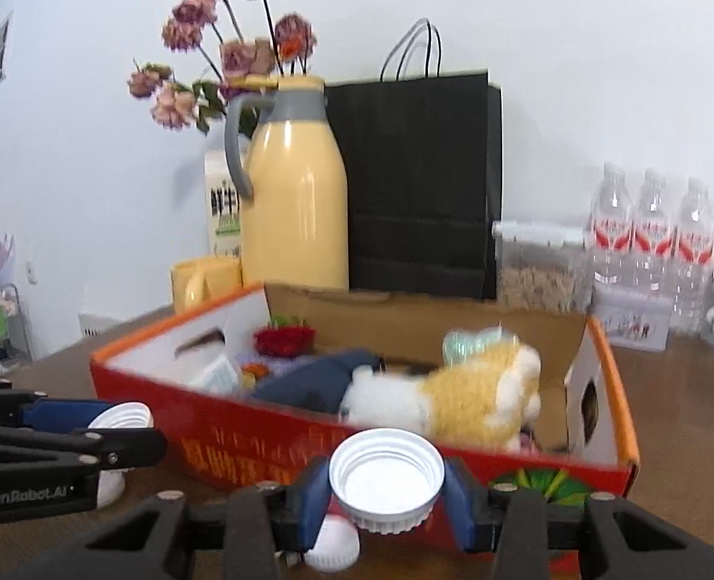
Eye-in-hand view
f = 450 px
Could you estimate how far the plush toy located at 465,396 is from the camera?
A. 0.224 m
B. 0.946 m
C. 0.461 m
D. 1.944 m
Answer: A
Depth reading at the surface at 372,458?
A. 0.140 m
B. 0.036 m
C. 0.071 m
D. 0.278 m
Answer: A
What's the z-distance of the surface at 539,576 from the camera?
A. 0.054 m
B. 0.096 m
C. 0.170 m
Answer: A
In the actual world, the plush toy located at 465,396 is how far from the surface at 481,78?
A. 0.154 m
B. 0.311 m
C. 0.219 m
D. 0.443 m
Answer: D
